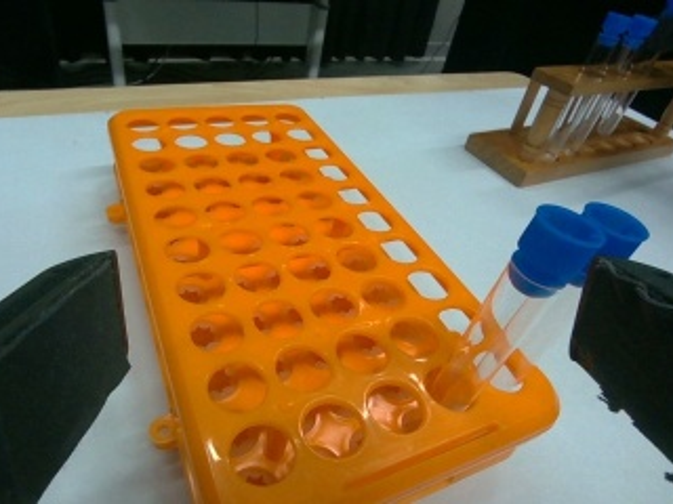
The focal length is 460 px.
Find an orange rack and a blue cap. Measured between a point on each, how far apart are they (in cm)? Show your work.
Orange rack: pixel (310, 305), depth ~ 17.4 cm
Blue cap: pixel (562, 238), depth ~ 10.2 cm
Offset across the image ~ 6.1 cm
Depth offset = 17.4 - 10.2 = 7.2 cm
Distance = sqrt(offset across the image**2 + depth offset**2) = sqrt(6.1**2 + 7.2**2) = 9.4 cm
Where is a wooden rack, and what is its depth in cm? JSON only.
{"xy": [510, 152], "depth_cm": 38.4}
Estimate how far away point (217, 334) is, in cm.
16.1
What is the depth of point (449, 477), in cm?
14.3
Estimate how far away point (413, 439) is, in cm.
13.7
